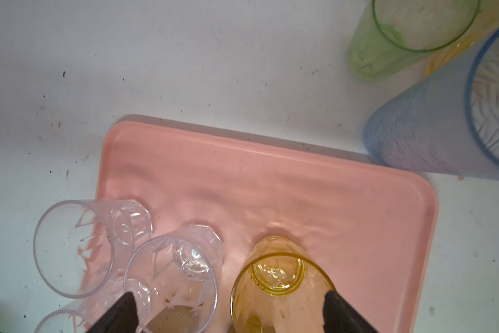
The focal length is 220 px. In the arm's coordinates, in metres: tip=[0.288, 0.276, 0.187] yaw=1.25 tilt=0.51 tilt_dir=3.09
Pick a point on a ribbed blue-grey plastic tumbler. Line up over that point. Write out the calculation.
Ribbed blue-grey plastic tumbler: at (440, 132)
Spot straight below the gripper: (251, 225)
Error right in the image ~ 0.118 m
Error up in the image ~ 0.077 m
Image right, in the arm's axes = (cos(yaw), sin(yaw)) = (cos(1.25), sin(1.25)) = (0.315, 0.949)
Image up, in the arm's axes = (-sin(yaw), cos(yaw)) = (-0.949, 0.315)
Move = error right * image right + error up * image up = 0.118 * (0.315, 0.949) + 0.077 * (-0.949, 0.315) = (-0.036, 0.136) m
Goal = tip + move = (0.288, 0.276) + (-0.036, 0.136) = (0.252, 0.412) m
Distance to move = sqrt((-0.036)**2 + 0.136**2) = 0.141 m
Lined up before moving (within 0.02 m)? 0.141 >= 0.02, so no
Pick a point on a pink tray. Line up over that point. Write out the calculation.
Pink tray: at (357, 212)
Spot straight below the gripper: (251, 225)
Error right in the image ~ 0.119 m
Error up in the image ~ 0.019 m
Image right, in the arm's axes = (cos(yaw), sin(yaw)) = (cos(1.25), sin(1.25)) = (0.315, 0.949)
Image up, in the arm's axes = (-sin(yaw), cos(yaw)) = (-0.949, 0.315)
Move = error right * image right + error up * image up = 0.119 * (0.315, 0.949) + 0.019 * (-0.949, 0.315) = (0.019, 0.119) m
Goal = tip + move = (0.288, 0.276) + (0.019, 0.119) = (0.307, 0.395) m
Distance to move = sqrt(0.019**2 + 0.119**2) = 0.121 m
Lined up before moving (within 0.02 m)? 0.121 >= 0.02, so no
